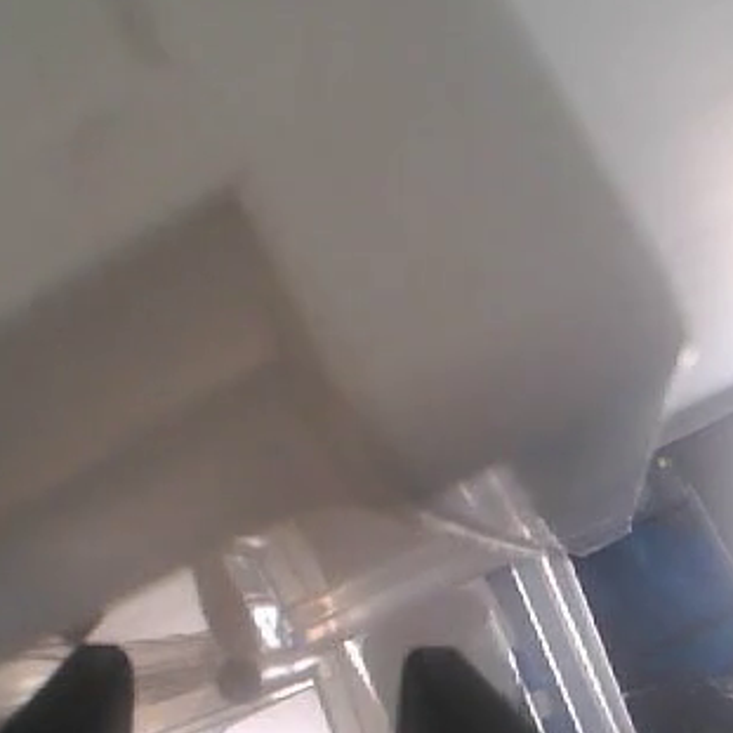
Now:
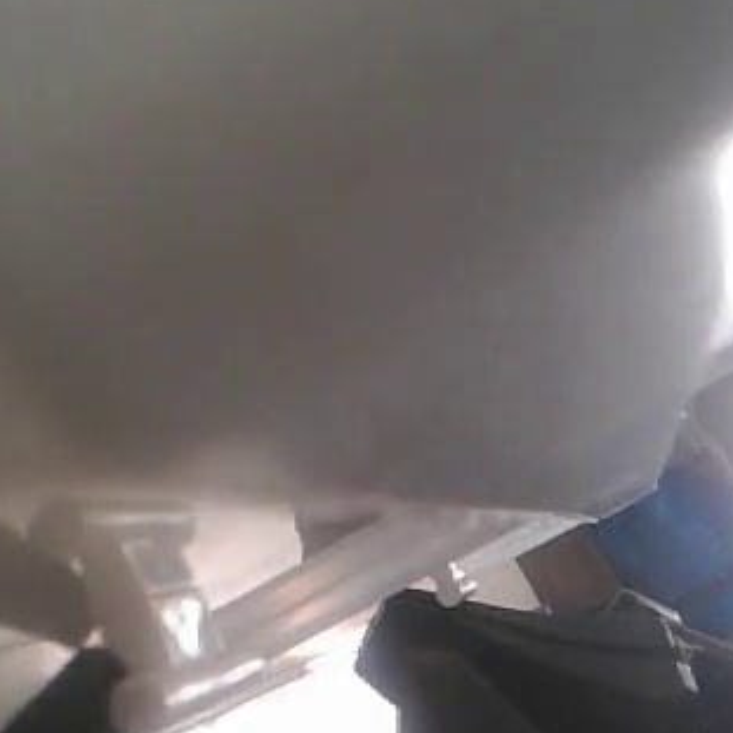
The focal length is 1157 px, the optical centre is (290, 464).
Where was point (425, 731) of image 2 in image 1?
on the gripper
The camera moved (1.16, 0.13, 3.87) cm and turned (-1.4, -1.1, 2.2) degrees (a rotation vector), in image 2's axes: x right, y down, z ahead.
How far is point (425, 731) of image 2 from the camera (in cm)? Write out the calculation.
In image 1: it moves with the camera, so can't triangulate
Depth ≈ 10.6 cm
